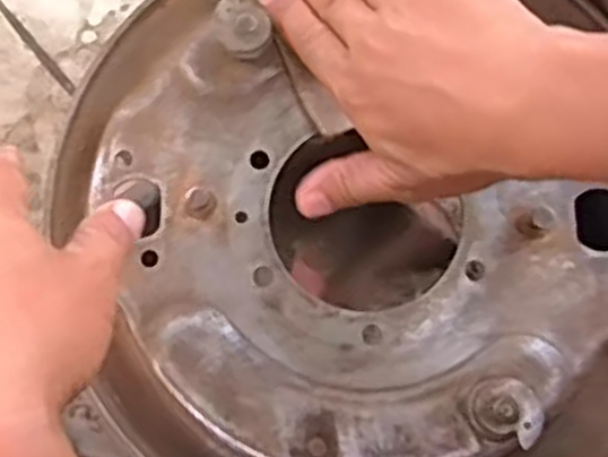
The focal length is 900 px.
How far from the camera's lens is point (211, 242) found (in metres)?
0.429

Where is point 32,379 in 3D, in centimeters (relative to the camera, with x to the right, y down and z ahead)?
(-7.8, 4.3, 25.3)

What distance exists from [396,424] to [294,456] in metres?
0.048

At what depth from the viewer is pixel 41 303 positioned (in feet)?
0.902

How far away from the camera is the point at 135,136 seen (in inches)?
17.12

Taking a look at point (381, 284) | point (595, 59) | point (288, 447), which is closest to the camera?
point (595, 59)

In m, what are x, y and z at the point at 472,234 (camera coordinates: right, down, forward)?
(0.080, 0.003, 0.435)

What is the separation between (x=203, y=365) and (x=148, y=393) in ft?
0.106

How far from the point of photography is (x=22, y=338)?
26.0 cm

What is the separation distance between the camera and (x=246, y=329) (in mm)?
422

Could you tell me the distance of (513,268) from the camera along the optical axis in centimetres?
42.8

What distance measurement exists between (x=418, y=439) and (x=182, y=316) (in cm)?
12.1

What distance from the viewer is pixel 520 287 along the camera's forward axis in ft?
1.398

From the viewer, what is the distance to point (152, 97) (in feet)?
1.445

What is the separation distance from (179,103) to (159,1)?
0.063 meters

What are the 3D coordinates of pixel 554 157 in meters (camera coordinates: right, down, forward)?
(0.093, -0.027, 0.344)

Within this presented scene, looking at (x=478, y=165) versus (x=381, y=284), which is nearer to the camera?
(x=478, y=165)

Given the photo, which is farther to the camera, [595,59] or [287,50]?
[287,50]

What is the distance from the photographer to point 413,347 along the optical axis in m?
0.422

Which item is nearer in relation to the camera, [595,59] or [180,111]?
[595,59]

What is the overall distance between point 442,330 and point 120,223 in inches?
6.44

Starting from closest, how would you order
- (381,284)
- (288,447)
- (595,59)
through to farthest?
(595,59) < (288,447) < (381,284)
